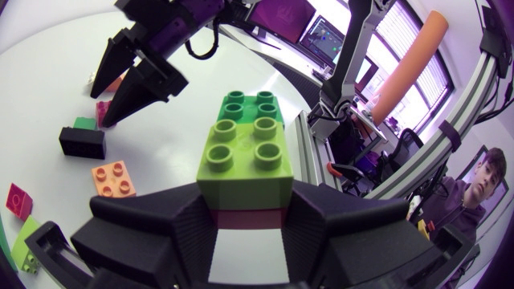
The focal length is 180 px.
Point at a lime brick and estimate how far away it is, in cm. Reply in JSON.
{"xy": [245, 172], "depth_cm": 6.6}
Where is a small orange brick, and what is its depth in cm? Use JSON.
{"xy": [113, 183], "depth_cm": 10.9}
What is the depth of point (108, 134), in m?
0.20
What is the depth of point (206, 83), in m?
0.43
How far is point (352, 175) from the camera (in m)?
0.35
